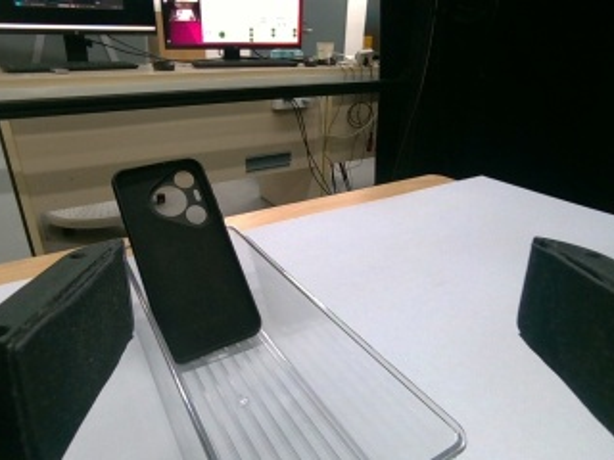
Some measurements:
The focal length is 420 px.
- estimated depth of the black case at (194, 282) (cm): 33.5
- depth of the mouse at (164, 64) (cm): 149.1
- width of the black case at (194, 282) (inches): 3.0
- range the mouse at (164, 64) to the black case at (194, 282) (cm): 136.5
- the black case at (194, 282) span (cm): 16.5
